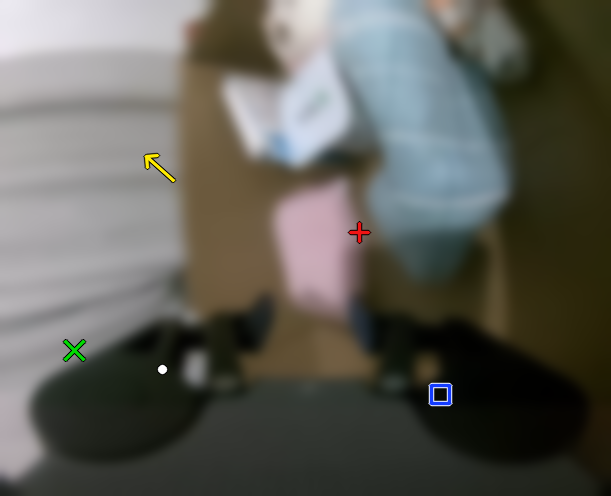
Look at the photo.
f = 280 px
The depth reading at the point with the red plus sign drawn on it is 0.229 m.
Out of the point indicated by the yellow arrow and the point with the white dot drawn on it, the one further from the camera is the point indicated by the yellow arrow.
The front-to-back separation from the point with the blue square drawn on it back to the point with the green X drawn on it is 0.823 m.
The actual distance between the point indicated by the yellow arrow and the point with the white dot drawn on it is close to 1.422 m.
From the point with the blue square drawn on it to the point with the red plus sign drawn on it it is 0.182 m.
